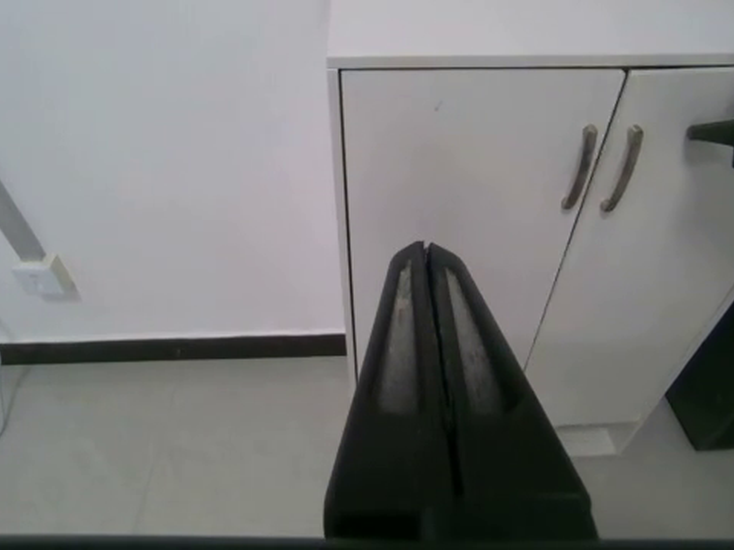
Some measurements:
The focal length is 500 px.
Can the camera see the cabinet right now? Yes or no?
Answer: Yes
